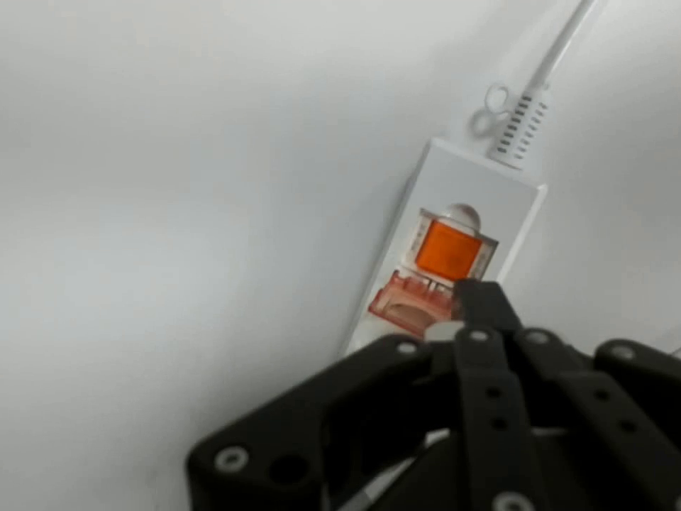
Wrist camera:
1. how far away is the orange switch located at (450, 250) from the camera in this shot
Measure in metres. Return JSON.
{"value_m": 0.219}
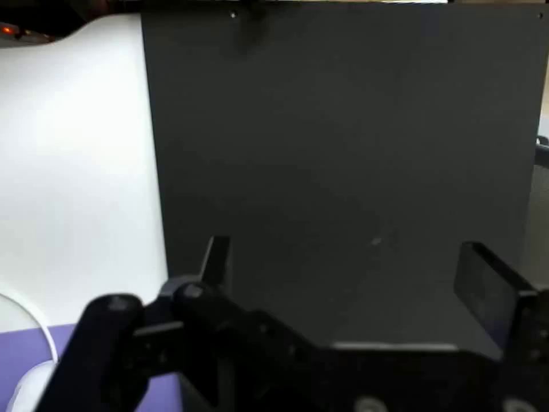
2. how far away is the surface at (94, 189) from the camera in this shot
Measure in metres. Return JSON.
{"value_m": 0.565}
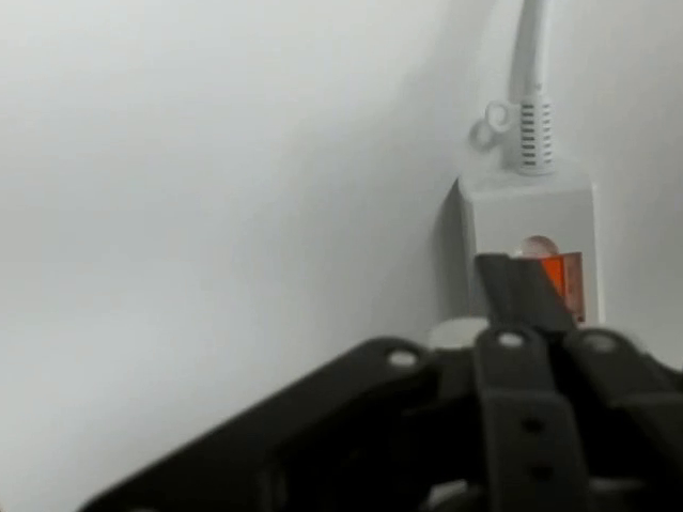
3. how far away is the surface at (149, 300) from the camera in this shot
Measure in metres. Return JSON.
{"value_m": 0.346}
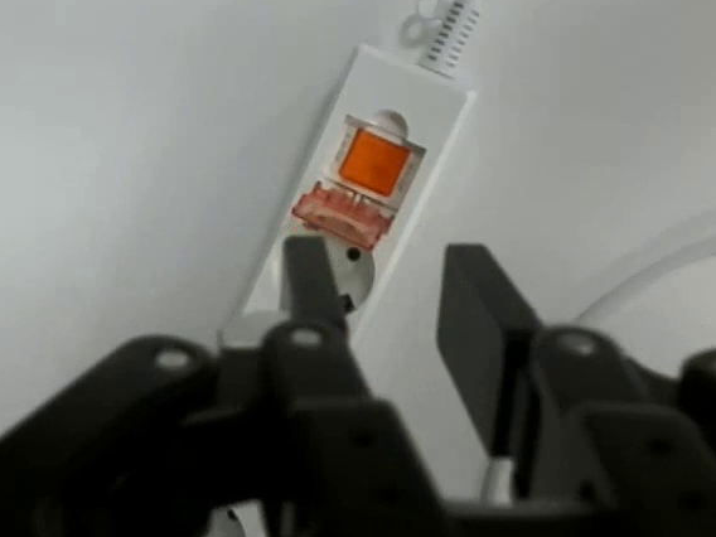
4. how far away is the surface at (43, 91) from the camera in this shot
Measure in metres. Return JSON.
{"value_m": 0.405}
